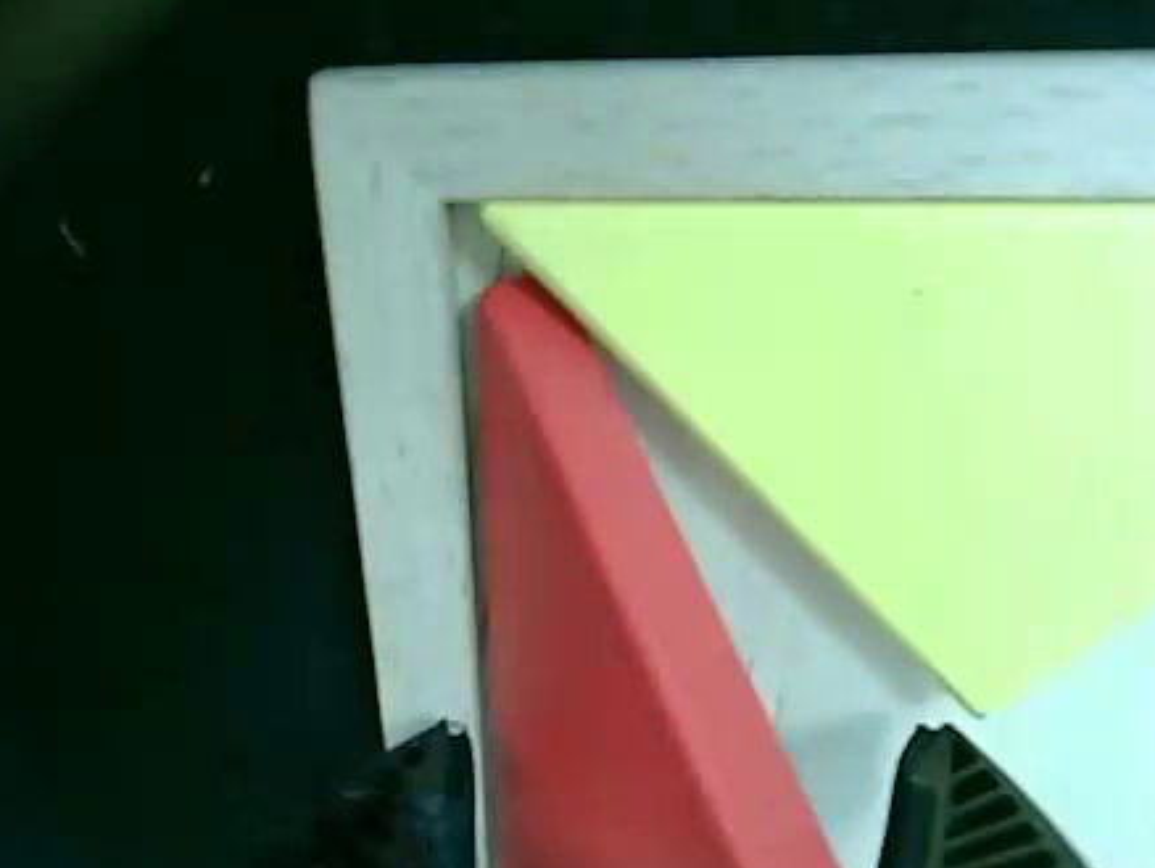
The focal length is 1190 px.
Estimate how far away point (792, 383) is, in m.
0.11
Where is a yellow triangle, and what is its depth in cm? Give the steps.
Position in the image: (961, 389)
Edges: (945, 679), (947, 204)
Size in the image = sqrt((947 - 945)^2 + (679 - 204)^2) = 475 px
Actual size ≈ 4.6 cm
Distance from the camera = focal length * actual size / size in the image = 1190 * 4.6 / 475 = 11.5 cm
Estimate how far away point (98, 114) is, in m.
0.10
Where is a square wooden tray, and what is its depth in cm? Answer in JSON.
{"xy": [776, 120], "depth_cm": 9.9}
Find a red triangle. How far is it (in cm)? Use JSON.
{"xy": [605, 787], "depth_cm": 11.7}
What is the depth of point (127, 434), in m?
0.12
